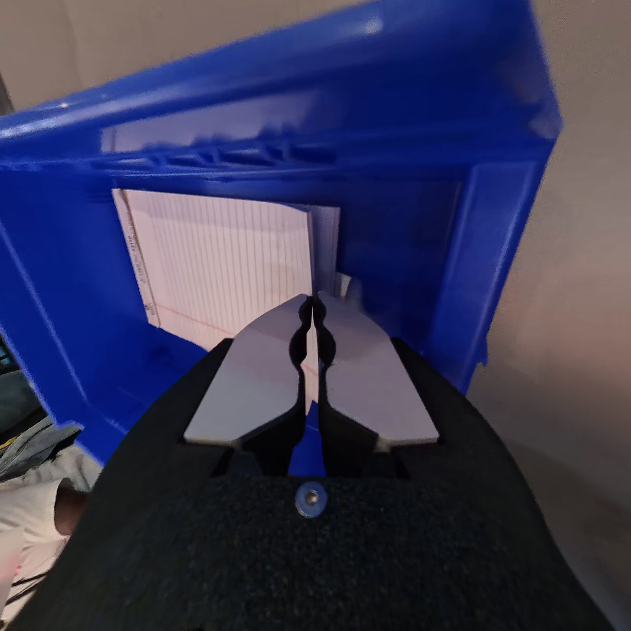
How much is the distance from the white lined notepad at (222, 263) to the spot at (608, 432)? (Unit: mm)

approx 225 mm

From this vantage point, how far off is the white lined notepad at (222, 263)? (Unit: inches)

I'd say 7.3 in.

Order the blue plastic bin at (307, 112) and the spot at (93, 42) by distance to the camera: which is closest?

The blue plastic bin at (307, 112).

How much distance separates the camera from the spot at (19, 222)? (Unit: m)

Somewhere near 0.183 m.

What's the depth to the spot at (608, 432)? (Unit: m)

It's roughly 0.119 m from the lens.

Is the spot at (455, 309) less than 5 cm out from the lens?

No.

